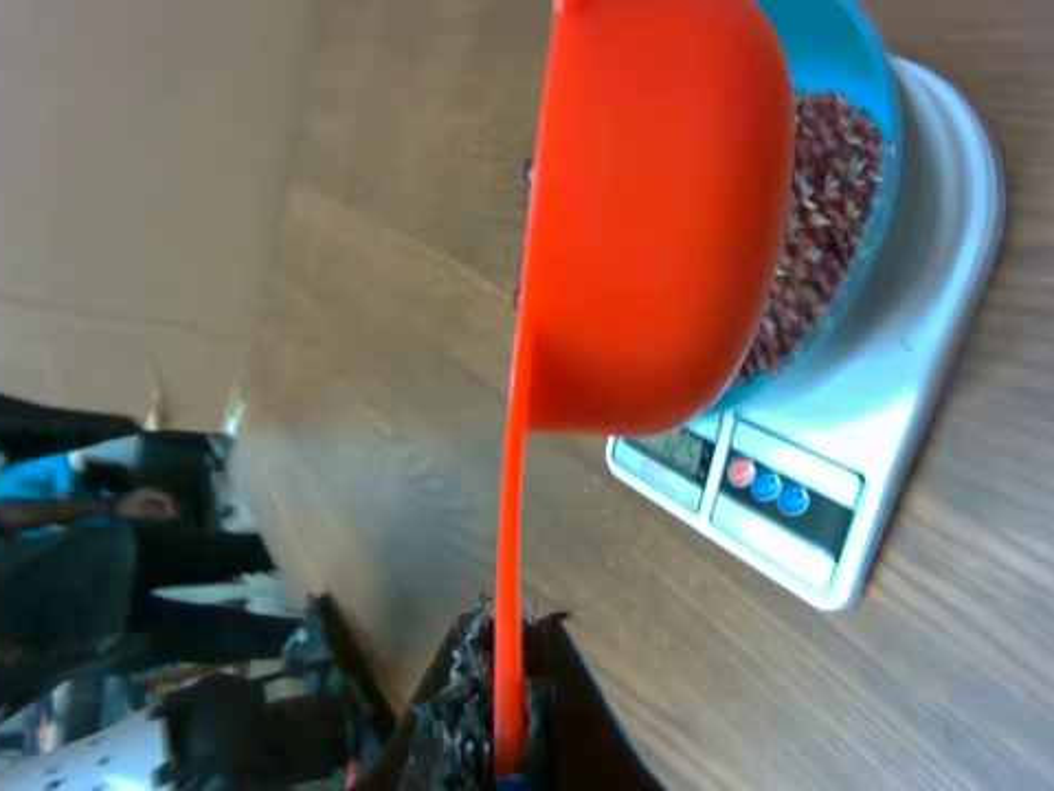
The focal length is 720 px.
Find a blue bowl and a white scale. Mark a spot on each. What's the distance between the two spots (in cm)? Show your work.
Blue bowl: pixel (835, 53), depth ≈ 25.9 cm
White scale: pixel (778, 473), depth ≈ 31.0 cm
Difference across the image ≈ 15.9 cm
Depth difference = 31.0 - 25.9 = 5.1 cm
Distance = sqrt(difference across the image^2 + depth difference^2) = sqrt(15.9^2 + 5.1^2) = 16.7 cm
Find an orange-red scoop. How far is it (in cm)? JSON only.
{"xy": [659, 190], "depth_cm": 9.3}
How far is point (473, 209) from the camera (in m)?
0.577
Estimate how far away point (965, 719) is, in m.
0.261
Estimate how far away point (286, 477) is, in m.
0.851
